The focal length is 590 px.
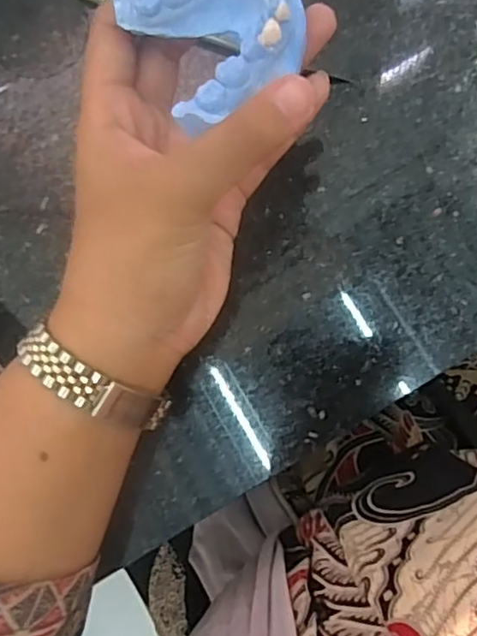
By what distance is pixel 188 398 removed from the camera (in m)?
0.262

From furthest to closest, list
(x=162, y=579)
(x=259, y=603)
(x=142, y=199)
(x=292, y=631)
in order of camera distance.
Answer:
1. (x=162, y=579)
2. (x=259, y=603)
3. (x=292, y=631)
4. (x=142, y=199)

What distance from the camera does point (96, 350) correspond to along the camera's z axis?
201 millimetres

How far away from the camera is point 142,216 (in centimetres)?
18.9

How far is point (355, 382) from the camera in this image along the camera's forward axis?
25.4cm

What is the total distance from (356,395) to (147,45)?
16.6cm

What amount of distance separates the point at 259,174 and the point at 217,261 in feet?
0.130

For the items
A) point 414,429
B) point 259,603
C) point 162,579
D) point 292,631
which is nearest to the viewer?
point 292,631

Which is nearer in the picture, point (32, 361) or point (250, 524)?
point (32, 361)

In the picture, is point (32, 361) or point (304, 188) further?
point (304, 188)

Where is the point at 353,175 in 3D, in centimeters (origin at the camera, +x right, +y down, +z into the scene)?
(5.2, -6.5, 26.1)

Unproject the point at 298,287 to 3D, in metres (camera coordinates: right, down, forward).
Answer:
(0.027, -0.014, 0.260)

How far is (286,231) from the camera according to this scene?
262 mm

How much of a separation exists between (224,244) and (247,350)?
0.052 m

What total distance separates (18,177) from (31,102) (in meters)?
0.038

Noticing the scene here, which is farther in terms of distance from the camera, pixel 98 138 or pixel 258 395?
pixel 258 395

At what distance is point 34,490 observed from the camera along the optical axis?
0.203 m

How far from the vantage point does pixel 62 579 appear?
0.711 feet

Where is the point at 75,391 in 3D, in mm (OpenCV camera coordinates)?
(-55, 24, 202)

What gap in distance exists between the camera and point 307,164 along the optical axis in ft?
0.864

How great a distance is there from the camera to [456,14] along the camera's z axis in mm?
262

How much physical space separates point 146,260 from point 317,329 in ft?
0.316

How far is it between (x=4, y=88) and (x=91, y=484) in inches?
7.57
